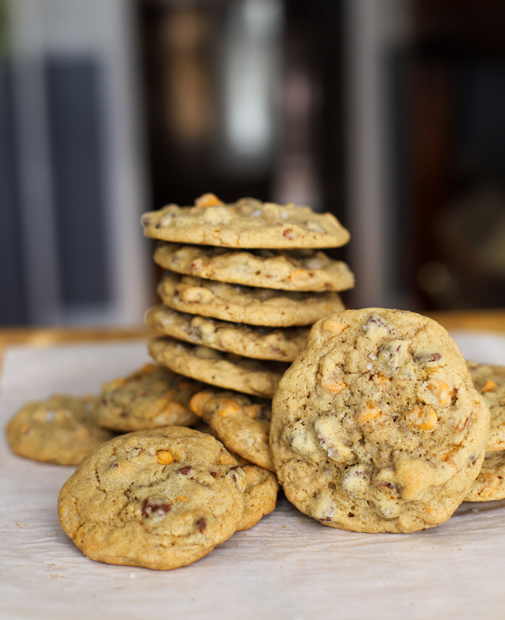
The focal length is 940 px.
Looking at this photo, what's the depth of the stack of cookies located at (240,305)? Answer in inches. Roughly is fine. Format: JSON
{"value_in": 14}

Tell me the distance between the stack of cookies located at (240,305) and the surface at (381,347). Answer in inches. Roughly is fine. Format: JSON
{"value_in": 2}

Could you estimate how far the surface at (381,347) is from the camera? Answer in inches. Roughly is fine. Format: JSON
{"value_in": 13}

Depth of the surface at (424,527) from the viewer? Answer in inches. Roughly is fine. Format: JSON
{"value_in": 13}

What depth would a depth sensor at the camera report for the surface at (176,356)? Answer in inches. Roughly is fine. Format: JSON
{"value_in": 15}

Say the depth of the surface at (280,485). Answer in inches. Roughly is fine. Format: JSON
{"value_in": 14}

